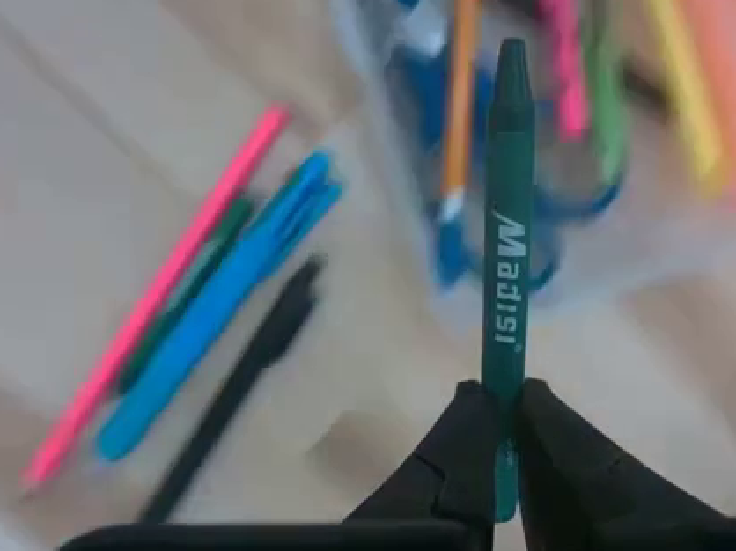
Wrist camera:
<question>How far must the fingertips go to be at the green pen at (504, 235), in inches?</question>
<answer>1.4 inches</answer>
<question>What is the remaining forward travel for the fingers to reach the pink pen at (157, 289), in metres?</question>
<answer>0.098 metres</answer>
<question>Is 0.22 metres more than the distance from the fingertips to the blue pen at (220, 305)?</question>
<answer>Yep</answer>
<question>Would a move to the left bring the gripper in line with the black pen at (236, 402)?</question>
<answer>Yep</answer>
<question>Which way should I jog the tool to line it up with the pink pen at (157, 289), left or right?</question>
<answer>Left</answer>
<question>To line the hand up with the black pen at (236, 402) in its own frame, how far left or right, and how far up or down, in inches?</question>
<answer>3.4 inches to the left and 2.0 inches down</answer>
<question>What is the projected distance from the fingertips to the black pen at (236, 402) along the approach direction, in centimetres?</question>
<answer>9.1 centimetres</answer>
